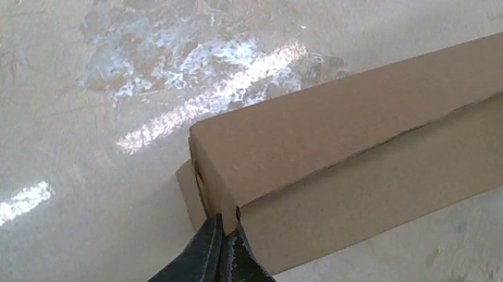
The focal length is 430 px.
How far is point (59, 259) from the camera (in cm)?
22.2
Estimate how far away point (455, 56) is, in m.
0.18
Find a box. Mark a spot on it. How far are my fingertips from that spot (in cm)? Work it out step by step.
Where the fingertips would meet: at (224, 230), depth ≈ 14.8 cm
Box: at (323, 167), depth ≈ 13.4 cm
Ahead = object depth - fingertip depth = 13.4 - 14.8 = -1.4 cm
Right of the fingertips ≈ 3.2 cm
Down from the fingertips ≈ -2.2 cm
Distance = √(ahead² + right² + down²) = √((-1.4)² + 3.2² + (-2.2)²) = 4.1 cm
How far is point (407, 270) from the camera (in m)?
0.27
